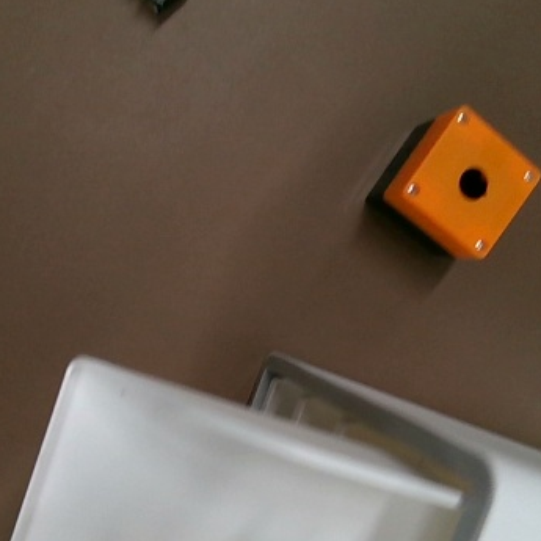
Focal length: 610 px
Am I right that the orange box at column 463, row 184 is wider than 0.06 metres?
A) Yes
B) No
A) Yes
